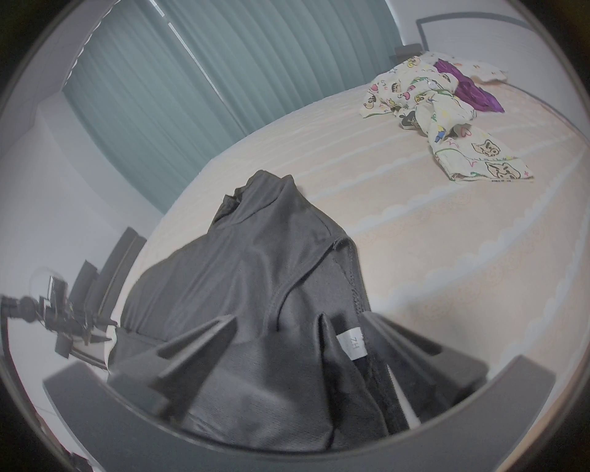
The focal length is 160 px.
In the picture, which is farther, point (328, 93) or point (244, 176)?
point (328, 93)

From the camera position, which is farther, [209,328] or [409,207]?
[409,207]

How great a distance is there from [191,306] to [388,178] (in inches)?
11.75

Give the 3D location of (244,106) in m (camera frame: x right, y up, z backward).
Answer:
(-0.438, 1.129, -1.111)

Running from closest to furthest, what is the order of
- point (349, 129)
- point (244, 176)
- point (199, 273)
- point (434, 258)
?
point (434, 258) < point (199, 273) < point (349, 129) < point (244, 176)

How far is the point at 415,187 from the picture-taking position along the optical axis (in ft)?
0.481

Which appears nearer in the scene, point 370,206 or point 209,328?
point 209,328

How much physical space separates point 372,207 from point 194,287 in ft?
0.825

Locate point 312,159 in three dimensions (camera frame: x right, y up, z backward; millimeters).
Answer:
(35, 150, -289)

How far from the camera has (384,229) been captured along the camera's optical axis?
0.136 m

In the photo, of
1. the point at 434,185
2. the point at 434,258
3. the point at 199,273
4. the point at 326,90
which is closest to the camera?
the point at 434,258

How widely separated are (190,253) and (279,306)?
9.17 inches

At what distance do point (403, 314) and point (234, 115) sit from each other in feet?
5.475

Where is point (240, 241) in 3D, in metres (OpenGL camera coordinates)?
(-0.073, -0.007, -0.207)

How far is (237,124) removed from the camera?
1.233 m

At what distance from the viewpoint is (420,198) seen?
13.6 centimetres

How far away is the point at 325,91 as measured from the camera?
1.066 m

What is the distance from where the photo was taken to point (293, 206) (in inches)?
7.54

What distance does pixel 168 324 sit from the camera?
0.594 ft

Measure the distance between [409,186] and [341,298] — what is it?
5.72 inches

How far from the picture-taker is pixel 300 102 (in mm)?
1124

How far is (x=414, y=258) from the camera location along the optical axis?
10.8 cm

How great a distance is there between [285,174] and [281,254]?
0.644ft
